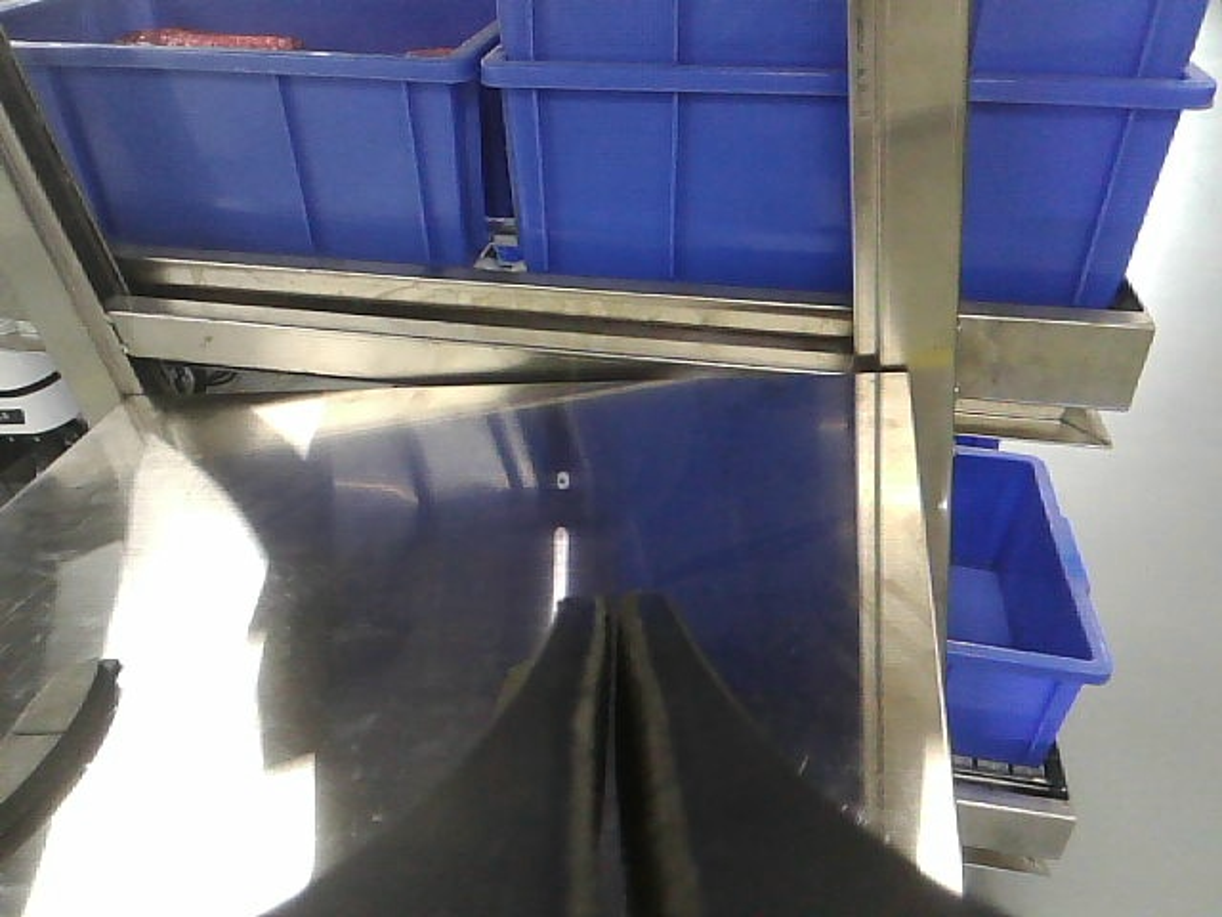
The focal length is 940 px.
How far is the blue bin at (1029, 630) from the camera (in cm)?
115.0
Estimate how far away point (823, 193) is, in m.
0.67
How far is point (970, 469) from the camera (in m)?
1.23
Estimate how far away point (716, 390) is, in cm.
65.3
